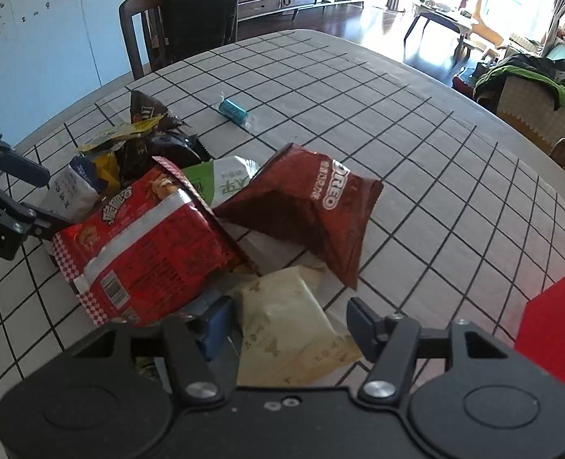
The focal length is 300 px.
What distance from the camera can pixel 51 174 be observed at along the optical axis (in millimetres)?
239

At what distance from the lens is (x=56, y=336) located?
0.516 ft

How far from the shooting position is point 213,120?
29.1 cm

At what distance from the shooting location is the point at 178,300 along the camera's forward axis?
0.524ft

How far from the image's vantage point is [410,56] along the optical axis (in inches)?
93.81

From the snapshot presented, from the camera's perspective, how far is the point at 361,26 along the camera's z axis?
275.0 cm

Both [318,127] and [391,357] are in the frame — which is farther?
[318,127]

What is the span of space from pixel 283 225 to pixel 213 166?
79 mm

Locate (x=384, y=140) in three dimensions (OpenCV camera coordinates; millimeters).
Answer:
(105, -93, 291)

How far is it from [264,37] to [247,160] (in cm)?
33.5

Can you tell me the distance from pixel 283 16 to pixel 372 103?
111.73 inches

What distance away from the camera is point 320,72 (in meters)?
0.37

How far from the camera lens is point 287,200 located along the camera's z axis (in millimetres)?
173

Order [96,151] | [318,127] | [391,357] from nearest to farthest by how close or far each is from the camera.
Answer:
1. [391,357]
2. [96,151]
3. [318,127]

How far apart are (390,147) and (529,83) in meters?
1.55

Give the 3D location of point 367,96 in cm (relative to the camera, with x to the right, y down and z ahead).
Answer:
(10.5, -16.7, 34.0)

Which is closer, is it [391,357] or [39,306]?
[391,357]

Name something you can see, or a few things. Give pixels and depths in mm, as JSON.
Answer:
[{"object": "beige packet", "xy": [282, 314], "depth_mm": 125}, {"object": "brown Oreo bag", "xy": [319, 216], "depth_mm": 170}]
